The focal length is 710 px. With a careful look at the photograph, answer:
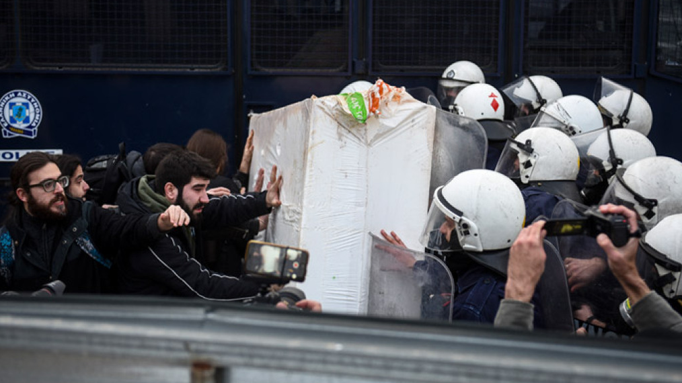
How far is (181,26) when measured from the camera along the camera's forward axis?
5.13 metres

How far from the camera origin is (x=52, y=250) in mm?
3176

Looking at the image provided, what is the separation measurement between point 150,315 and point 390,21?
4.26 meters

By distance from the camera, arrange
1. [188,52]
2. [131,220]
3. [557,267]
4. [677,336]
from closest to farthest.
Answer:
[677,336] < [557,267] < [131,220] < [188,52]

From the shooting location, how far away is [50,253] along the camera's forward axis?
3.17m

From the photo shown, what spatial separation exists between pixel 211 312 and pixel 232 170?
4064 millimetres

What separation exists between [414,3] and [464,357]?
4346mm

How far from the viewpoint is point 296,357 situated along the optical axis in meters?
1.24

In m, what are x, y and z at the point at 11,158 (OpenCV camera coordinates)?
(-2.38, -0.24, 5.11)

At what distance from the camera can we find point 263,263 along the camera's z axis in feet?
5.90

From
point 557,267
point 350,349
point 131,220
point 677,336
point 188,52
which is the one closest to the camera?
point 350,349

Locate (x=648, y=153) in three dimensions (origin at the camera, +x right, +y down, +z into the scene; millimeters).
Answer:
(1824, -225, 4256)

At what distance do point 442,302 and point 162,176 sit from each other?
5.39 ft

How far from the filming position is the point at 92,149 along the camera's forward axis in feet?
17.1

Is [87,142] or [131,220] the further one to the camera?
[87,142]

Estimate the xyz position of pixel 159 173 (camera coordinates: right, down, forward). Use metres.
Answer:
(-0.90, -0.09, 3.50)

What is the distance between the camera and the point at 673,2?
5.28 meters

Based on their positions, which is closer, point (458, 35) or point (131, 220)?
point (131, 220)

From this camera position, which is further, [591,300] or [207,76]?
[207,76]

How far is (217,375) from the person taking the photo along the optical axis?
49.8 inches

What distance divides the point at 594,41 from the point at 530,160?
1806 millimetres

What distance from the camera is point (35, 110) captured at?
5.12 meters

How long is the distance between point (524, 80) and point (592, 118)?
590 millimetres
